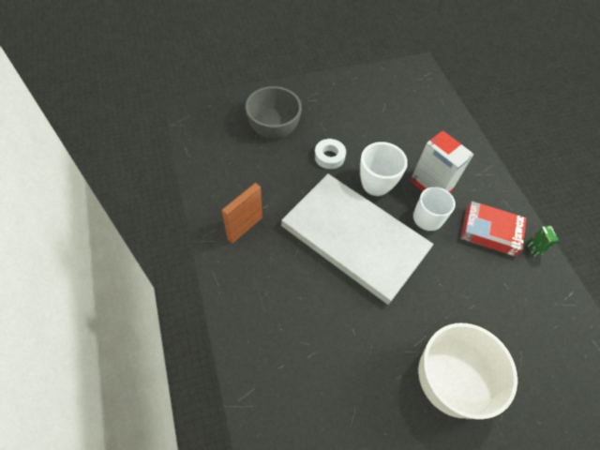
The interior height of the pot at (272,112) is 2 in.
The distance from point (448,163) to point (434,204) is 4 in.
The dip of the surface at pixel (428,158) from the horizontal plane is 90°.
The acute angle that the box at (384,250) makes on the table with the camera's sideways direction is 39°.
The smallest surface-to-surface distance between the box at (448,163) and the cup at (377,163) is 1 in.
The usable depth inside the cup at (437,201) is 2 in.
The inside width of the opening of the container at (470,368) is 5 in.
